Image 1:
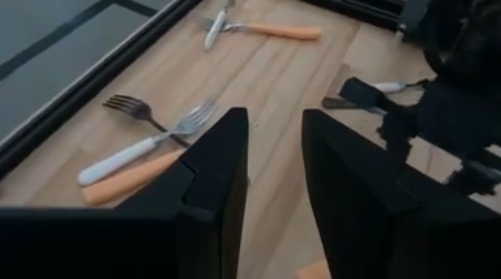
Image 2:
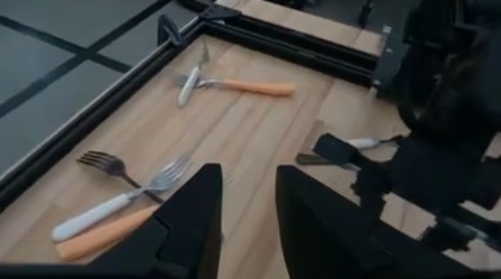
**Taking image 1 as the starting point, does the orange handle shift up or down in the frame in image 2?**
Down.

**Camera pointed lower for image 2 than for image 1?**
No.

